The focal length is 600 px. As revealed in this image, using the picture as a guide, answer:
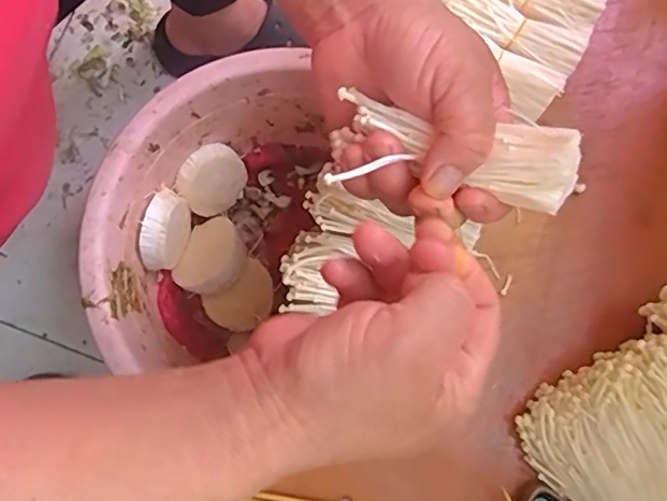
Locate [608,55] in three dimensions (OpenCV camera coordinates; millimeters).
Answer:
(219, -157, 498)

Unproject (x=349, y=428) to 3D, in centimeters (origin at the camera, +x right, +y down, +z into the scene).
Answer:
(0.5, 6.1, 21.3)

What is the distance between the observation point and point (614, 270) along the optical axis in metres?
0.46

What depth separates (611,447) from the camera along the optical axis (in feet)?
1.27

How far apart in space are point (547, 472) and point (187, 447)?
0.965 ft

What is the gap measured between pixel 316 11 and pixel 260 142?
0.43 metres

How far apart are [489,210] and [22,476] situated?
0.692 ft

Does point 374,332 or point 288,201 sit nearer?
point 374,332

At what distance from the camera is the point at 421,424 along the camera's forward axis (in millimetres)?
217

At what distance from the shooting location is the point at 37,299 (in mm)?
692

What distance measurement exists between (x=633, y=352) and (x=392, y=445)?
243 mm

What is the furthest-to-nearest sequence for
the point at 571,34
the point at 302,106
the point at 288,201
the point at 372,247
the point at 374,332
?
the point at 288,201 > the point at 302,106 > the point at 571,34 > the point at 372,247 > the point at 374,332

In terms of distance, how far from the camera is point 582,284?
0.46 m

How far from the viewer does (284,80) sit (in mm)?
611

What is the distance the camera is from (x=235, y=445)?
212 millimetres

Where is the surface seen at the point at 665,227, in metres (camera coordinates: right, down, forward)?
(0.247, -0.018, 0.475)

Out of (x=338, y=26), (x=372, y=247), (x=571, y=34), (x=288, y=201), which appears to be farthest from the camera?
(x=288, y=201)

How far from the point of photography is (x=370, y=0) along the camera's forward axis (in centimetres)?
26.2

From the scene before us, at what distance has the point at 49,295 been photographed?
69.5cm

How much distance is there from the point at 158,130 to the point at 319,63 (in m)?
0.34

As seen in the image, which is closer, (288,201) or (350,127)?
(350,127)

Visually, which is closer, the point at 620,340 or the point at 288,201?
the point at 620,340

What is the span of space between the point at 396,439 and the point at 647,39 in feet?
1.44
